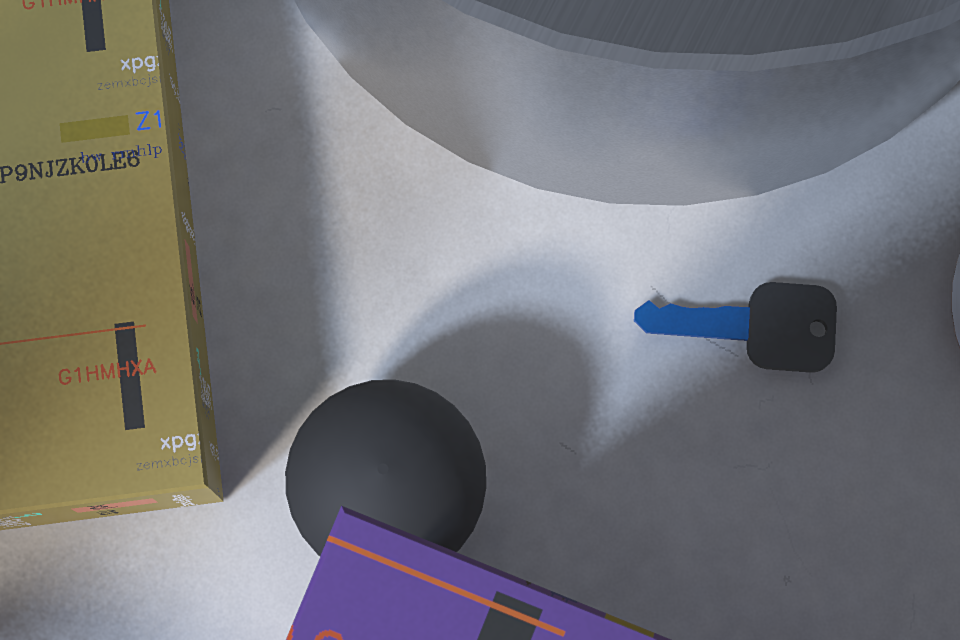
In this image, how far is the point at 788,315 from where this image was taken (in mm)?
489

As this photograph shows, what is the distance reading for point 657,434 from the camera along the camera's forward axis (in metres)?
0.486

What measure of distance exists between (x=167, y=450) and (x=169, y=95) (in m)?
0.079

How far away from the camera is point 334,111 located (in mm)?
499

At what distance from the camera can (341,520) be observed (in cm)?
28.4

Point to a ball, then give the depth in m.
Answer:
(387,464), 0.441 m

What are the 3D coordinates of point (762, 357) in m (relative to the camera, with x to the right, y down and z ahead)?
(0.063, 0.008, 0.487)

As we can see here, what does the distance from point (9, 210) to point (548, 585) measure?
14.2 centimetres

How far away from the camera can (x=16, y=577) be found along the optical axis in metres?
0.479

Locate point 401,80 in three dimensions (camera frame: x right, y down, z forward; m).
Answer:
(-0.017, -0.051, 0.460)

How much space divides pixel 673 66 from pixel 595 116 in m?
0.042

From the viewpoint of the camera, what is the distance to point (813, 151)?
464 mm

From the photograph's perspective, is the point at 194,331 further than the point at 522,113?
Yes

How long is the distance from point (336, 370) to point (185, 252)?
4.6cm

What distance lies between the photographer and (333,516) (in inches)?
17.50

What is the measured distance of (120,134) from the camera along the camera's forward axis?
0.465 meters

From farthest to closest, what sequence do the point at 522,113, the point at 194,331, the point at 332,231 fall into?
the point at 332,231 > the point at 194,331 > the point at 522,113

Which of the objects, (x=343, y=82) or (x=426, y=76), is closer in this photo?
(x=426, y=76)
